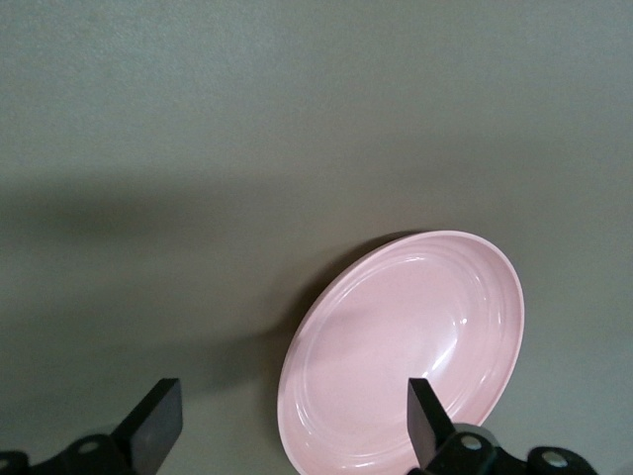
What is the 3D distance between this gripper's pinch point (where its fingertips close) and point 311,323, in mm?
46

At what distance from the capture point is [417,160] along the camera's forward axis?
0.780ft

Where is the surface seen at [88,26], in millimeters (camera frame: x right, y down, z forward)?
(-93, -86, 152)

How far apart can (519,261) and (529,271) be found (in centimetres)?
1.8

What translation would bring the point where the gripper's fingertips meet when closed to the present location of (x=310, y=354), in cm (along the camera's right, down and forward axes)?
(0.4, 0.7, 7.0)

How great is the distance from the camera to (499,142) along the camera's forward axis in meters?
0.262

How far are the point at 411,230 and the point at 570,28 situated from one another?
0.178 metres

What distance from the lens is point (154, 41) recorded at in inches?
6.41

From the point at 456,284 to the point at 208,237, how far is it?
17.7 centimetres

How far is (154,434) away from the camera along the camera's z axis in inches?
4.98

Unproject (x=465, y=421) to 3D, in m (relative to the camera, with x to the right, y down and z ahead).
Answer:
(0.116, 0.143, 0.304)

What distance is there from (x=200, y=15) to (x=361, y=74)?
85 mm

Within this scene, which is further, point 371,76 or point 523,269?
point 523,269

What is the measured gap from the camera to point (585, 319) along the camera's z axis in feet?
1.224

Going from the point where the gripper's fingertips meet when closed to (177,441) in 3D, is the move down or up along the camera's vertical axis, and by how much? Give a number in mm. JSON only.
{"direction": "down", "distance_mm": 54}

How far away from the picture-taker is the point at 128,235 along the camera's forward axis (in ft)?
0.589

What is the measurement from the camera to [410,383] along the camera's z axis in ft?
0.468

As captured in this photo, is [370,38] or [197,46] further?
[370,38]

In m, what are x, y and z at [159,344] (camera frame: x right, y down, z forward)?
(-0.084, 0.054, 0.201)

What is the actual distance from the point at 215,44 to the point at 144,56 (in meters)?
0.031

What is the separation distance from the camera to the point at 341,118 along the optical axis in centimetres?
20.9

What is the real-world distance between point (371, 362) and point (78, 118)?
8.62 inches

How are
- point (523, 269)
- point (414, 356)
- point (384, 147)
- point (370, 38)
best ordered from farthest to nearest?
point (523, 269)
point (414, 356)
point (384, 147)
point (370, 38)

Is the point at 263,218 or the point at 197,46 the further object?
the point at 263,218

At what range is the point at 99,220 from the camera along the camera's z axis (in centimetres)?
17.3

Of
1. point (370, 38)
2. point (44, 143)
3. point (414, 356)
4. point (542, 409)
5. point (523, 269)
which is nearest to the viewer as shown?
point (44, 143)

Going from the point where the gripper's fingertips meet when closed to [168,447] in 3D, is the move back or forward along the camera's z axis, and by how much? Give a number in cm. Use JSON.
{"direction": "back", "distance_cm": 2.6}
